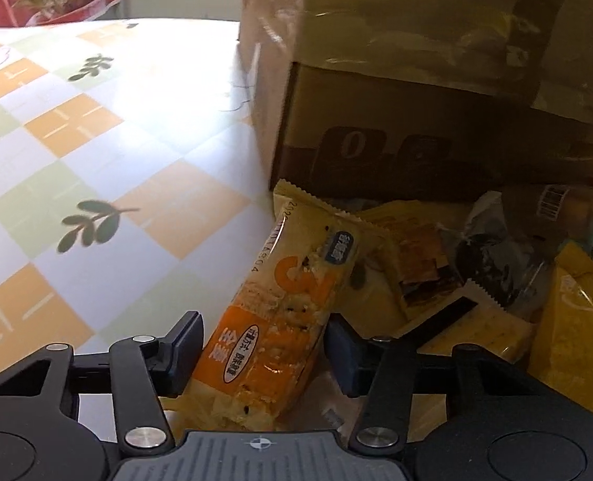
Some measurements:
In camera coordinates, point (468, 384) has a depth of 0.079 meters.
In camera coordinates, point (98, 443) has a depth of 0.054 meters.
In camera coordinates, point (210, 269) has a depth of 0.186 meters.
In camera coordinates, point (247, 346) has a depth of 0.132 meters.
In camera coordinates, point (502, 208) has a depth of 0.217 meters.
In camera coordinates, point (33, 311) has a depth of 0.150 meters.
